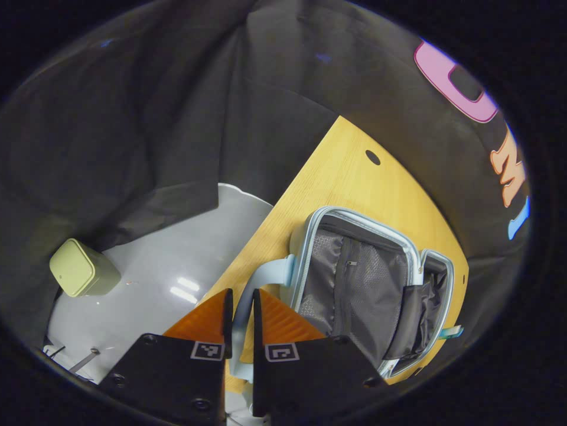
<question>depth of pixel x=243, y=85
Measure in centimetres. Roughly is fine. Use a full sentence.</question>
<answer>Seen from the camera, pixel x=243, y=85 lies at a depth of 44 centimeters.</answer>
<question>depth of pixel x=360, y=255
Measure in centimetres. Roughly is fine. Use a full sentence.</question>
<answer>Seen from the camera, pixel x=360, y=255 lies at a depth of 22 centimeters.</answer>
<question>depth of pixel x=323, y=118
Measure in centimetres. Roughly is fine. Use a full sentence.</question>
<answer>Seen from the camera, pixel x=323, y=118 lies at a depth of 53 centimeters.</answer>
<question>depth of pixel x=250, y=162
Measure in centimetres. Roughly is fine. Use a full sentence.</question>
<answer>Seen from the camera, pixel x=250, y=162 lies at a depth of 78 centimeters.</answer>
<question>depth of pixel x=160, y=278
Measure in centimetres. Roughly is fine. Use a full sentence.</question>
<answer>Seen from the camera, pixel x=160, y=278 lies at a depth of 63 centimeters.</answer>
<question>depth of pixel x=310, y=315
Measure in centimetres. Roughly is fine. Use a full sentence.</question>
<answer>Seen from the camera, pixel x=310, y=315 lies at a depth of 17 centimeters.</answer>
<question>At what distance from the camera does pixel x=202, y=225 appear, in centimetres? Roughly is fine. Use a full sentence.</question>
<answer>Measured from the camera, pixel x=202, y=225 is 81 centimeters away.</answer>
